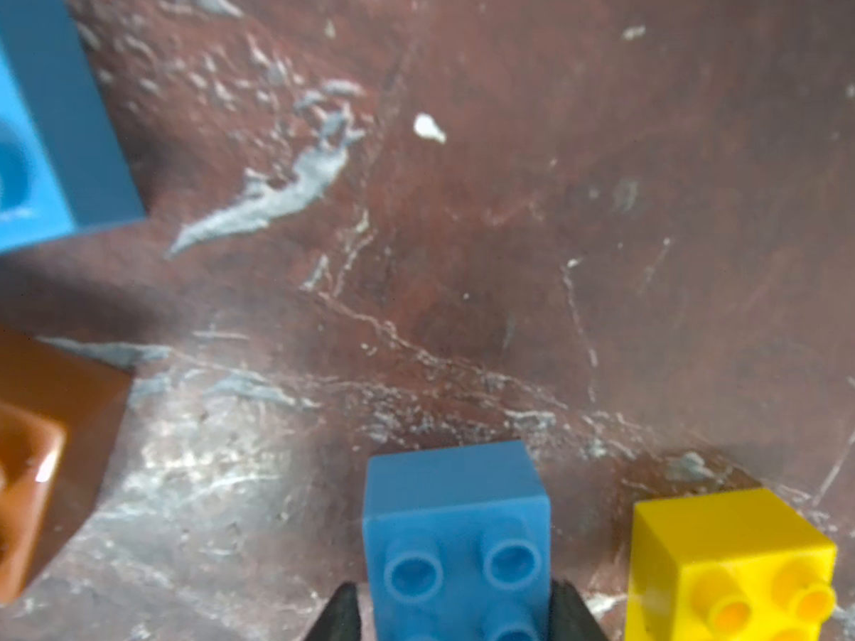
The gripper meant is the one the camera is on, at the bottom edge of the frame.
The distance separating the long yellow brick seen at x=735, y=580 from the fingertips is 2.1 inches.
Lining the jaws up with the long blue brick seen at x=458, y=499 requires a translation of 0.0 inches right and 1.1 inches up.
